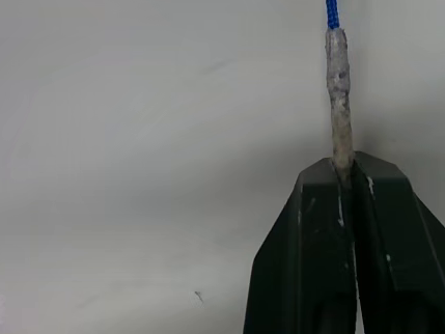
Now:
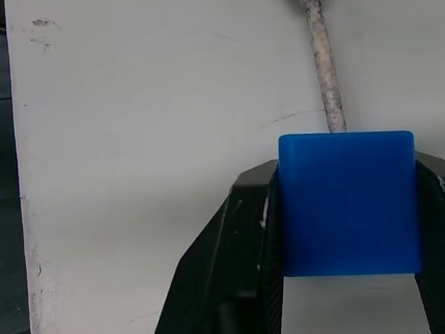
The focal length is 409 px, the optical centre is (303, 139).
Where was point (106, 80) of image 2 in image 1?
[17, 62]
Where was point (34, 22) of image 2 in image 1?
out of view
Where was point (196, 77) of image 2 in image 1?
[112, 44]
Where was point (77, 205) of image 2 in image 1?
[5, 196]
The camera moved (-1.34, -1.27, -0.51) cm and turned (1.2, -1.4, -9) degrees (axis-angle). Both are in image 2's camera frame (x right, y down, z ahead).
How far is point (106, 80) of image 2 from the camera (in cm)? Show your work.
Same point in image 1: (17, 62)
Lens distortion: too large to triangulate
Depth ≈ 11.2 cm
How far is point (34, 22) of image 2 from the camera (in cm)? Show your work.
Same point in image 1: out of view, so can't triangulate
Depth ≈ 11.3 cm
